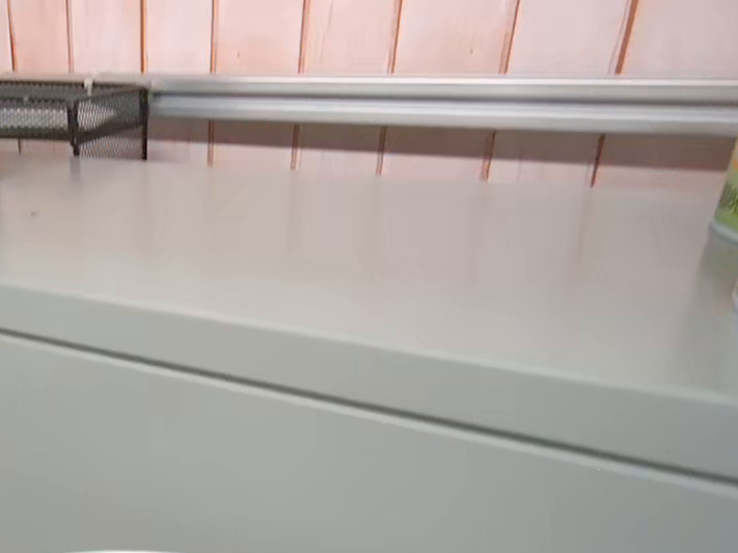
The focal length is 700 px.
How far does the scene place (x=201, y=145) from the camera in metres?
0.621

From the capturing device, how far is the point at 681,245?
0.322 meters

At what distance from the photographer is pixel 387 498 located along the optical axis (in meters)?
0.232

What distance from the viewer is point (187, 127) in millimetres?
618

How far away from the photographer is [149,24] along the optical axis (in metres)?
0.600

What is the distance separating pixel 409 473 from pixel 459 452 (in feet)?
0.053

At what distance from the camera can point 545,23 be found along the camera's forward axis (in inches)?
22.07

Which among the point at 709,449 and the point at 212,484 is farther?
the point at 212,484

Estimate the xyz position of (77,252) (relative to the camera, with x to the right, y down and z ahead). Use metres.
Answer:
(-0.116, -0.011, 0.270)

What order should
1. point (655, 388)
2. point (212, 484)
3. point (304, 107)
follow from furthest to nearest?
point (304, 107), point (212, 484), point (655, 388)

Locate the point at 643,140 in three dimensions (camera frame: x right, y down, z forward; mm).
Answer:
(162, -79, 565)

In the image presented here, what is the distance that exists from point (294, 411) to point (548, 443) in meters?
0.070

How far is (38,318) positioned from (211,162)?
40.3 cm

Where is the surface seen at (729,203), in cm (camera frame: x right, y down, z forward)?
(12.4, -2.2, 33.5)

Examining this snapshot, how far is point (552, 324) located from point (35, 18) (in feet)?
1.859

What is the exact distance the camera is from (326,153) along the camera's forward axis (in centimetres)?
60.5

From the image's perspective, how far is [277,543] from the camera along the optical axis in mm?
246

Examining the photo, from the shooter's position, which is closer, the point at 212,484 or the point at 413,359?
the point at 413,359

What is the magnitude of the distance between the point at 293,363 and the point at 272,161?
1.357ft

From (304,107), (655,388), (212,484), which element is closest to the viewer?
(655,388)

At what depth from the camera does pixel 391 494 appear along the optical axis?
23.1cm

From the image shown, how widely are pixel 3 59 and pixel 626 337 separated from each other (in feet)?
1.994
